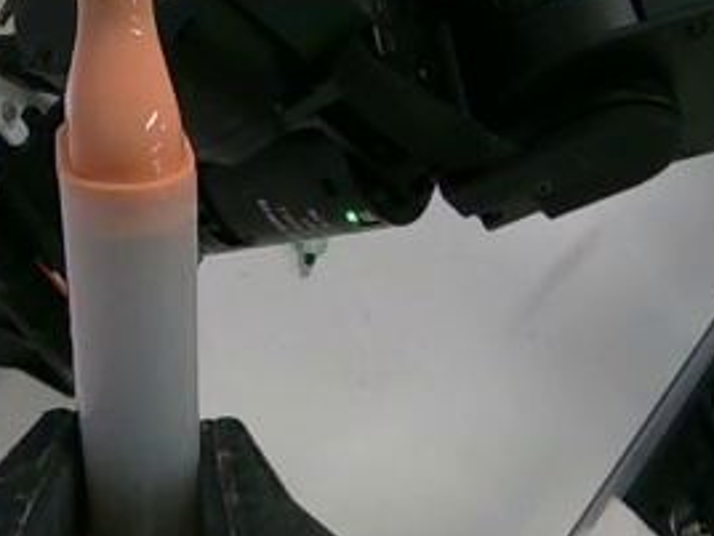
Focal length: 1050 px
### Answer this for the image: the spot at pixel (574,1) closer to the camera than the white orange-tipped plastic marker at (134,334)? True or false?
False.

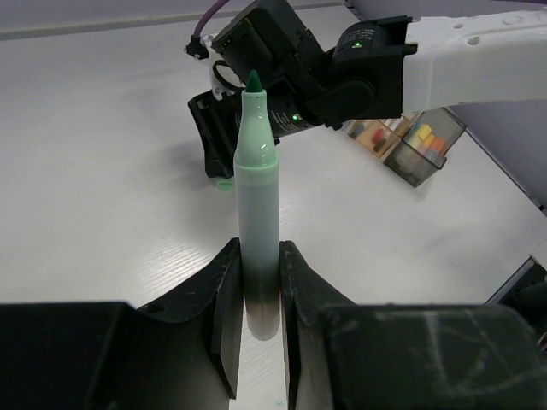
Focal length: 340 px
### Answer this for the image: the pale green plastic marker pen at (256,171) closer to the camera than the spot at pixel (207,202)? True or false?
True.

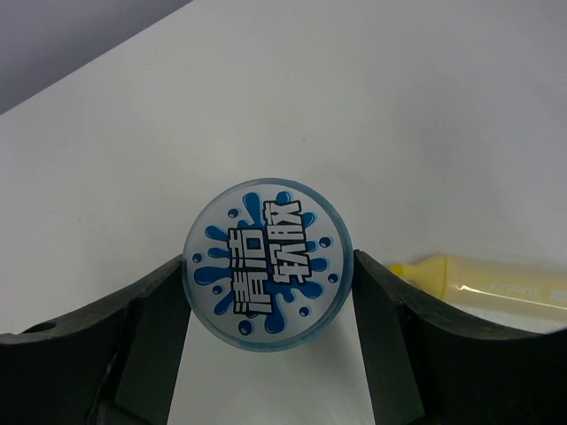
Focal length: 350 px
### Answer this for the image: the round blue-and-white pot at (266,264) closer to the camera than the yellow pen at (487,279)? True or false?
True.

